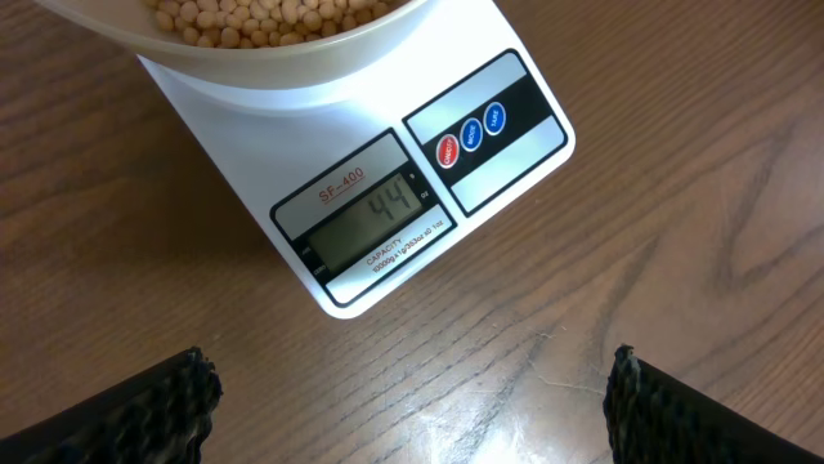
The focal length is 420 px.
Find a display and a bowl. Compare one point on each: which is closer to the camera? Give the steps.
Display: at (353, 232), depth ~ 19.0 cm
Bowl: at (304, 65), depth ~ 11.9 cm
Compare the depths: 11.9 < 19.0
Closer: bowl
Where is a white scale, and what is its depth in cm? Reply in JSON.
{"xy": [374, 161], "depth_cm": 19.2}
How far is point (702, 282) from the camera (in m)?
0.23
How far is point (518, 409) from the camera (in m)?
0.21
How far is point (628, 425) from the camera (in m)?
0.09
